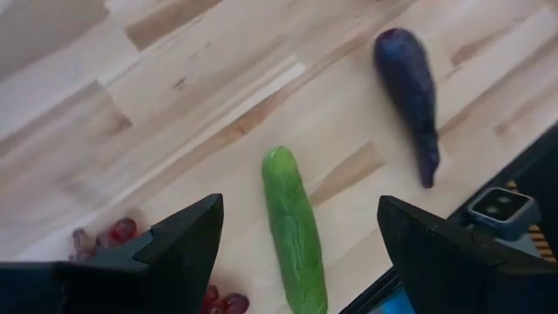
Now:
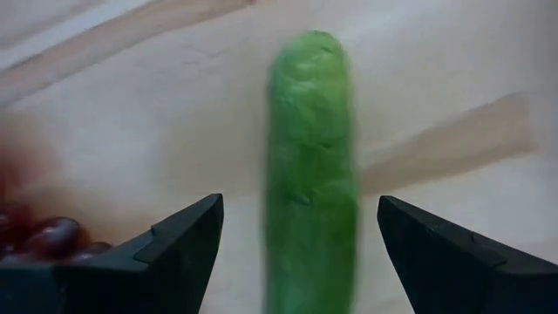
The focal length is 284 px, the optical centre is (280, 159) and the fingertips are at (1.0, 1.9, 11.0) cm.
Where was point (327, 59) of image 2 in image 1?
[285, 156]
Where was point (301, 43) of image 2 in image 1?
[271, 151]
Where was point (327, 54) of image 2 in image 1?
[285, 154]
